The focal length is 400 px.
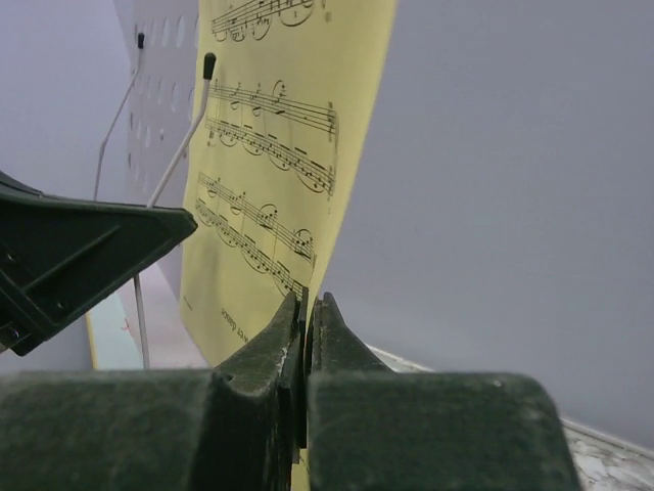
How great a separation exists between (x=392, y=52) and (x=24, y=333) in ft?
1.867

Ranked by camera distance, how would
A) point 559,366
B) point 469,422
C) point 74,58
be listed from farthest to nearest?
point 74,58 > point 559,366 > point 469,422

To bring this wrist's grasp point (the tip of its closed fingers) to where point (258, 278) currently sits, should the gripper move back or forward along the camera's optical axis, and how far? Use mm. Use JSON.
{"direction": "forward", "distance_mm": 27}

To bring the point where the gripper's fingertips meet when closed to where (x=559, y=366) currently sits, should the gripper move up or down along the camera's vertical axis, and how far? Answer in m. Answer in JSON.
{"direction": "down", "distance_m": 0.181}

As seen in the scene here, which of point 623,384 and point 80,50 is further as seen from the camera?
point 80,50

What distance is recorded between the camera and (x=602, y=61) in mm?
468

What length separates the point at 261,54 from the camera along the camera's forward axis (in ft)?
0.555

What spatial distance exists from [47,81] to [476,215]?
804 mm

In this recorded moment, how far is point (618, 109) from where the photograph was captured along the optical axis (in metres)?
0.473

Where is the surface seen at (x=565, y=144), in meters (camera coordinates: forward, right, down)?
(0.515, 0.306, -0.135)

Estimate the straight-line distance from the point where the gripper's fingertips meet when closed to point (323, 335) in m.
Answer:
0.051

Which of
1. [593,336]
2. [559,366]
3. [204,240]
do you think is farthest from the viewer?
[559,366]

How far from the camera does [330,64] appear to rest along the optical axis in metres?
0.130

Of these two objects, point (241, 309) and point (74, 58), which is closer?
point (241, 309)

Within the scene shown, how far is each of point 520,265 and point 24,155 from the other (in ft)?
2.915

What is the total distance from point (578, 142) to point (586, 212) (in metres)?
0.096

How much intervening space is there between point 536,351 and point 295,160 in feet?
2.227

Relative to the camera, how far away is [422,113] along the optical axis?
59.4cm

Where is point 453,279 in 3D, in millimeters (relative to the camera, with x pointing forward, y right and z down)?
(698, 214, 55)

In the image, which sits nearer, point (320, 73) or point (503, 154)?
point (320, 73)

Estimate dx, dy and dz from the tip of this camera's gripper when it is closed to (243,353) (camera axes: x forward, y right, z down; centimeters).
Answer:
(-6.0, -1.4, 0.4)

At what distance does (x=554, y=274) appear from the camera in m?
0.600

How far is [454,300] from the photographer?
0.719m

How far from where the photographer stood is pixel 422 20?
0.550 metres

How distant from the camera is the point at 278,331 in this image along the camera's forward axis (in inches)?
4.00

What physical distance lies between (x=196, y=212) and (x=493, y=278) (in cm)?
55.0

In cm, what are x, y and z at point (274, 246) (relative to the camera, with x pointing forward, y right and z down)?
(16.5, -2.3, -0.1)
